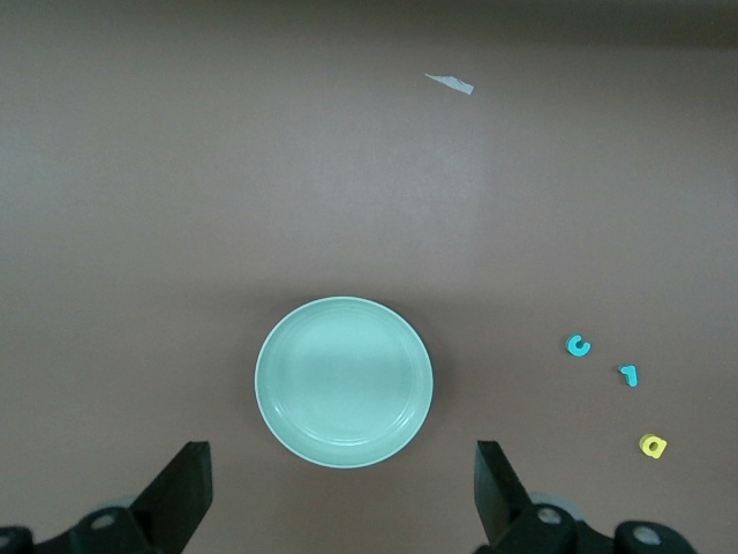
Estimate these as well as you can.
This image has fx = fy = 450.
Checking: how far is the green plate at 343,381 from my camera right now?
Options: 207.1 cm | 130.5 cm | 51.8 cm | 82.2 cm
51.8 cm
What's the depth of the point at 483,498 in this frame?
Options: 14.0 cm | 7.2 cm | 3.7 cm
14.0 cm
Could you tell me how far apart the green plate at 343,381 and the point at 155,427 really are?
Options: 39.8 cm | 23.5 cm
23.5 cm
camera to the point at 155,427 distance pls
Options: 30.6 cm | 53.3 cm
53.3 cm
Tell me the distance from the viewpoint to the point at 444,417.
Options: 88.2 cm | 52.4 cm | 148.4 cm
52.4 cm
